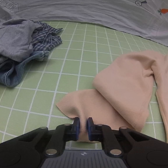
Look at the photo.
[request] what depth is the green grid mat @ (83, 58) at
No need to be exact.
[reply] 0.26m.
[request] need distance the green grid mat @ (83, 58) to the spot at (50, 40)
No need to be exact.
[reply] 0.11m.
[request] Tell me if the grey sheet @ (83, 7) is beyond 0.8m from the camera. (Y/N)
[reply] N.
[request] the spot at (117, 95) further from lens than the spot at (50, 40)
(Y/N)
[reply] N.
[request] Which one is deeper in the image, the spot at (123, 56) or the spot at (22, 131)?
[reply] The spot at (123, 56).
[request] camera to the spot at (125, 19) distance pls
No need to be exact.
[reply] 0.40m.
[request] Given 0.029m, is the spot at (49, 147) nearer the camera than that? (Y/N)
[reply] N.
